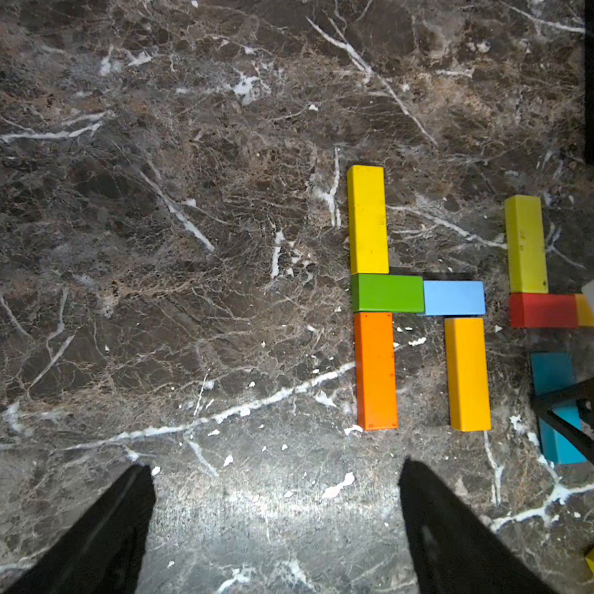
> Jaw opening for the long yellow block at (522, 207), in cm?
approximately 3.3 cm
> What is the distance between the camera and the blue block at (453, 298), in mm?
approximately 294 mm
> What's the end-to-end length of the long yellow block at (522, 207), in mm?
approximately 89 mm
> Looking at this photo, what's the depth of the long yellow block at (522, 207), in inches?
approximately 12.6 in
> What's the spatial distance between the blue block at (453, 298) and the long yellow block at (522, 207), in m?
approximately 0.118 m
